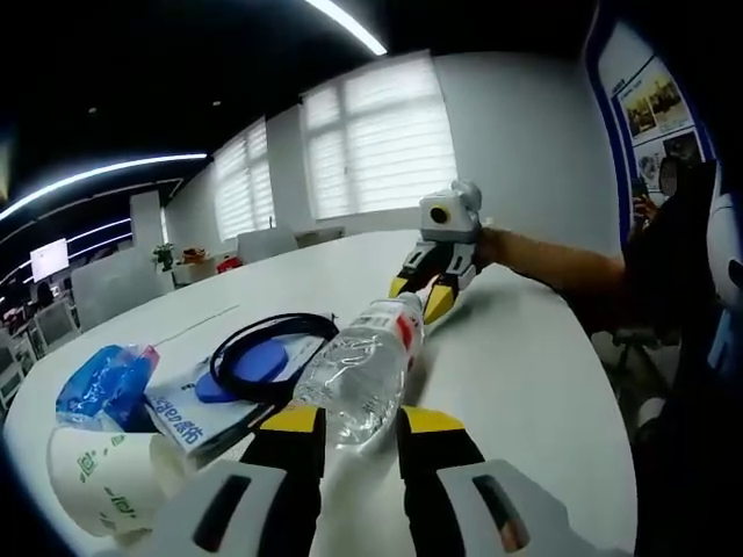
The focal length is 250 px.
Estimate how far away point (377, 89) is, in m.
1.876
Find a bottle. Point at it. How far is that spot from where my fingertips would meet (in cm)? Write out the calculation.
Where the fingertips would meet: at (365, 390), depth ≈ 12.4 cm
Bottle: at (354, 380), depth ≈ 12.6 cm
Forward = object depth - fingertip depth = 12.6 - 12.4 = 0.2 cm
Right of the fingertips ≈ -0.6 cm
Down from the fingertips ≈ -0.5 cm
Straight-line distance = √(forward² + right² + down²) = √(0.2² + (-0.6)² + (-0.5)²) = 0.8 cm
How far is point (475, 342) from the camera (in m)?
0.227
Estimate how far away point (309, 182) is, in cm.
258.3
